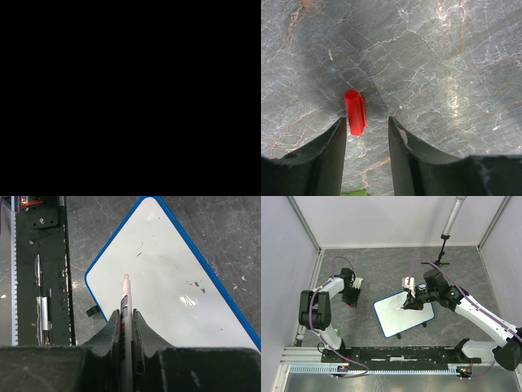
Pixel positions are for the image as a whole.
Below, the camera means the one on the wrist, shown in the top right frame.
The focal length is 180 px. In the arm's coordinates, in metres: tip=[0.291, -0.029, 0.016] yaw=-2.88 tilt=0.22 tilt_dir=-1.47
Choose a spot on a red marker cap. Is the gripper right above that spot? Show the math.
Red marker cap: at (355, 113)
Going straight down, the gripper lands at: (367, 119)
Gap right in the picture: about -0.008 m
Gap up in the picture: about 0.013 m
Picture right, in the arm's axes = (cos(yaw), sin(yaw)) = (cos(-2.88), sin(-2.88)) = (-0.966, -0.259)
Picture up, in the arm's axes = (-sin(yaw), cos(yaw)) = (0.259, -0.966)
Move = gap right * picture right + gap up * picture up = -0.008 * (-0.966, -0.259) + 0.013 * (0.259, -0.966) = (0.011, -0.010) m
Target = tip + move = (0.291, -0.029) + (0.011, -0.010) = (0.302, -0.039) m
Length of the move = sqrt(0.011^2 + (-0.010)^2) = 0.015 m
Lined up (within 0.02 m)? 0.015 < 0.02, so yes
